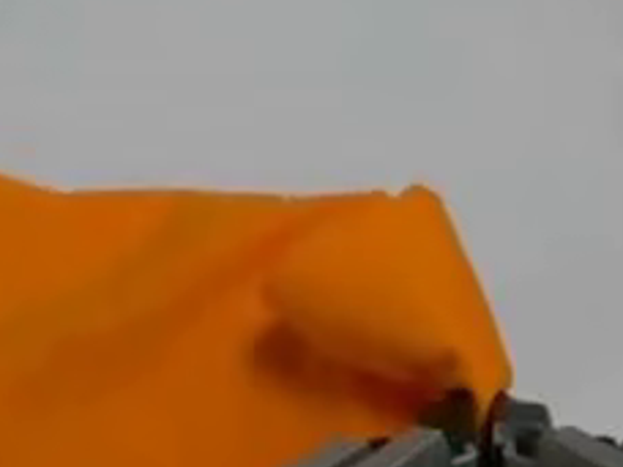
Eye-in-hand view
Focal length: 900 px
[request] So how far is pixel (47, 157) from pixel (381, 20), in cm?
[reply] 19.6 cm
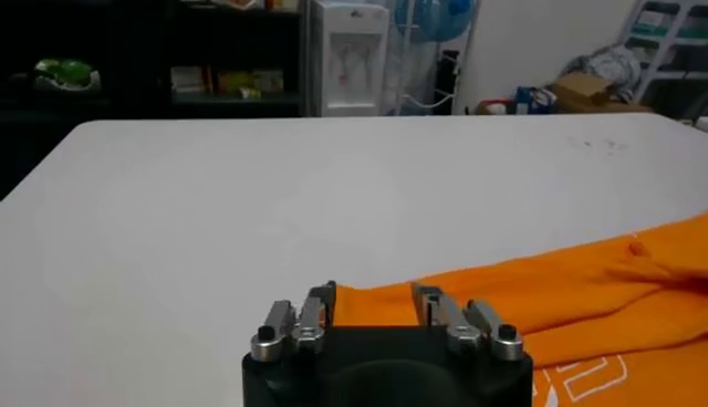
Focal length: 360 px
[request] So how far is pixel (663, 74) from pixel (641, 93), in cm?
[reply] 17.8 cm
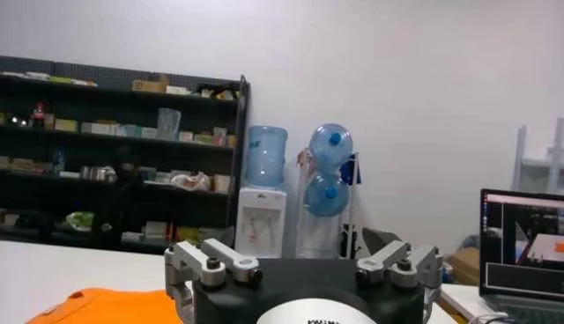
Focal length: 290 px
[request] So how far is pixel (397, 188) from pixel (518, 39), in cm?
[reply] 151.3 cm
